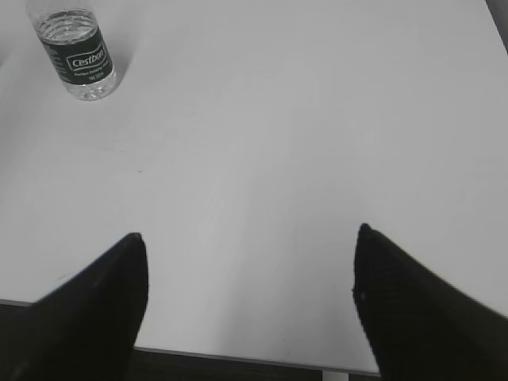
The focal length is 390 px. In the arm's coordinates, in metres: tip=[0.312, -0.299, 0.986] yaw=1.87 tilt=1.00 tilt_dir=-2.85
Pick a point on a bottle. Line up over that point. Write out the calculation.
Bottle: at (75, 48)
Where the gripper would land: (245, 362)
Gap right in the picture ≈ -0.169 m
Gap up in the picture ≈ 0.283 m
Picture right, in the arm's axes = (cos(yaw), sin(yaw)) = (cos(1.87), sin(1.87)) = (-0.295, 0.956)
Picture up, in the arm's axes = (-sin(yaw), cos(yaw)) = (-0.956, -0.295)
Move = gap right × picture right + gap up × picture up = -0.169 × (-0.295, 0.956) + 0.283 × (-0.956, -0.295) = (-0.221, -0.245) m
New position = tip + move = (0.312, -0.299) + (-0.221, -0.245) = (0.091, -0.544) m
Length of the move = √((-0.221)² + (-0.245)²) = 0.330 m
Lined up before the move (within 0.02 m)? 0.330 ≥ 0.02, so no
